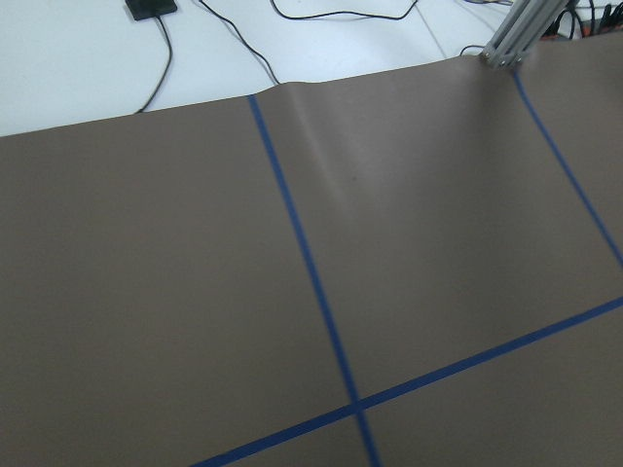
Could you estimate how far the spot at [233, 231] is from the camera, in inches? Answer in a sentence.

The camera is separated from the spot at [233, 231] by 20.0 inches.

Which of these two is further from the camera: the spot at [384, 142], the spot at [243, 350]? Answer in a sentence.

From the camera's viewpoint, the farther of the spot at [384, 142] and the spot at [243, 350] is the spot at [384, 142].

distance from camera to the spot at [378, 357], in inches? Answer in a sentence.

The distance between the camera and the spot at [378, 357] comes out to 18.9 inches.

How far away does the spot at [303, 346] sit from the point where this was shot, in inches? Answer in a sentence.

The picture puts the spot at [303, 346] at a depth of 18.5 inches.

